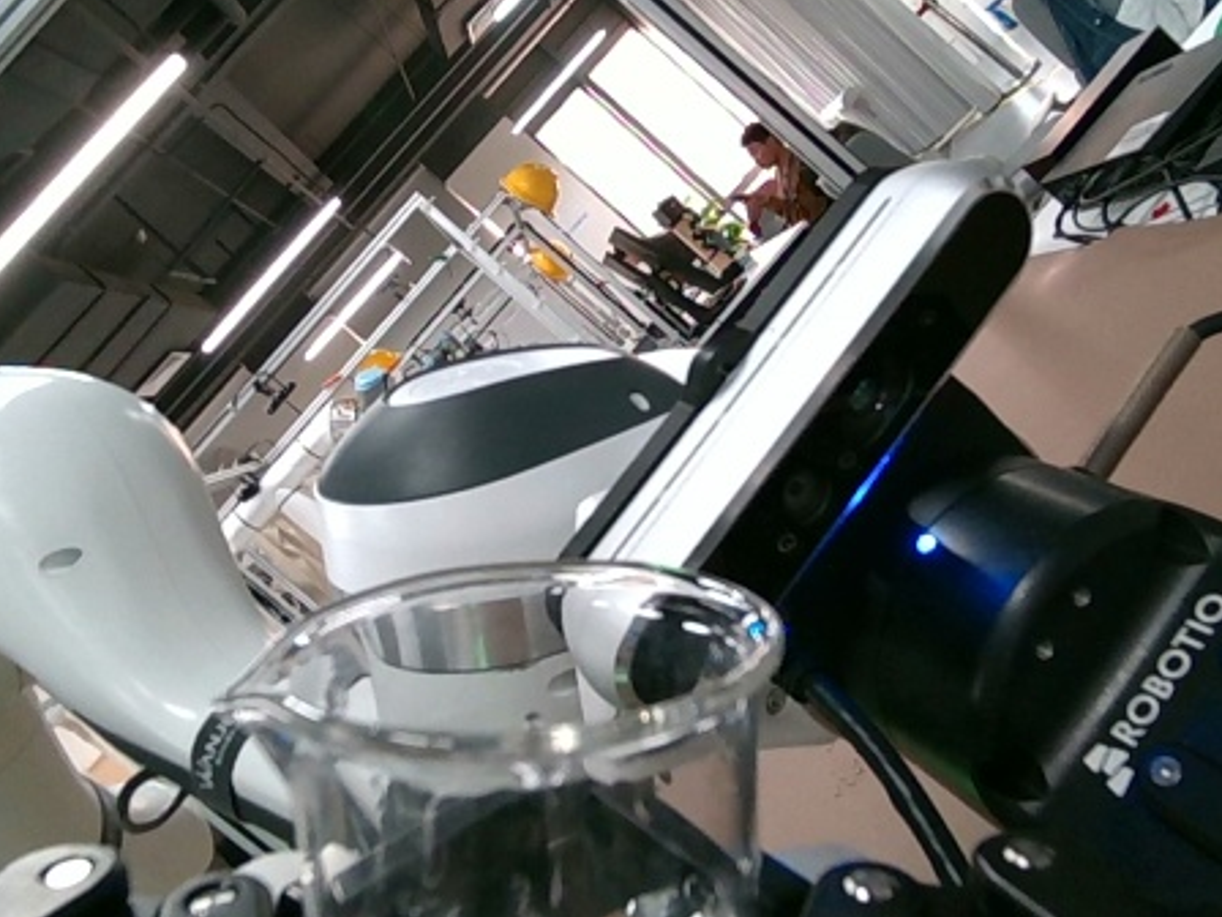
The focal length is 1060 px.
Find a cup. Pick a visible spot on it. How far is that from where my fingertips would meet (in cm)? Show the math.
Where the fingertips would meet: pixel (574, 781), depth ≈ 16.4 cm
Cup: pixel (508, 746), depth ≈ 9.0 cm
Forward = object depth − fingertip depth = 9.0 − 16.4 = -7.4 cm
Right of the fingertips ≈ -0.1 cm
Down from the fingertips ≈ -3.0 cm
Distance = √(forward² + right² + down²) = √((-7.4)² + (-0.1)² + (-3.0)²) = 8.0 cm
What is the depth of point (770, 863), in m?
0.12
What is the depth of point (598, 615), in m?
0.14
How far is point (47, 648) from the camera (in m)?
0.39
